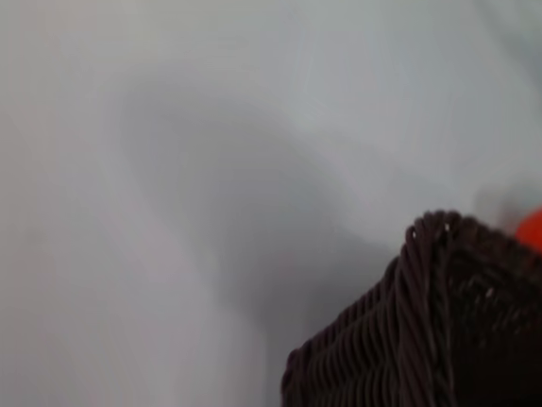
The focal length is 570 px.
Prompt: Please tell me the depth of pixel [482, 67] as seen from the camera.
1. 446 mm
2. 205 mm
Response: 1

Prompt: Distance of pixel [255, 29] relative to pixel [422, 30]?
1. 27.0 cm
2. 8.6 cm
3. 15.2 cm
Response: 3

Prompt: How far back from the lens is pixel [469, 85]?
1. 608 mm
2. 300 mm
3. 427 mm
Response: 3

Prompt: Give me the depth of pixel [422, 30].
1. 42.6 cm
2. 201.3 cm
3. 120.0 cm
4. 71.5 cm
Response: 1

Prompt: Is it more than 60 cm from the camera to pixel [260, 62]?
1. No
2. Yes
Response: 1

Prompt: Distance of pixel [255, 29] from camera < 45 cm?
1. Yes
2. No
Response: 1

